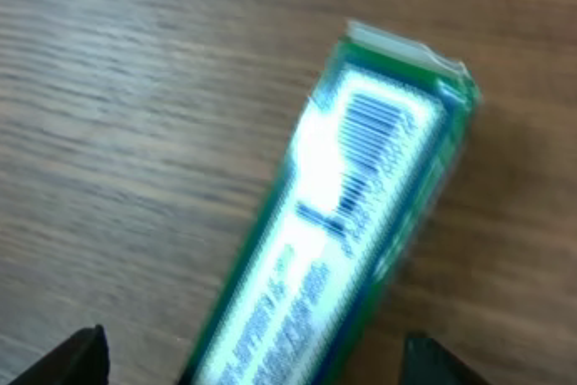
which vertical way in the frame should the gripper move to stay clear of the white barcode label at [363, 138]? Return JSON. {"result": "down"}
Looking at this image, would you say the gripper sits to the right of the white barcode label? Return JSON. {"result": false}
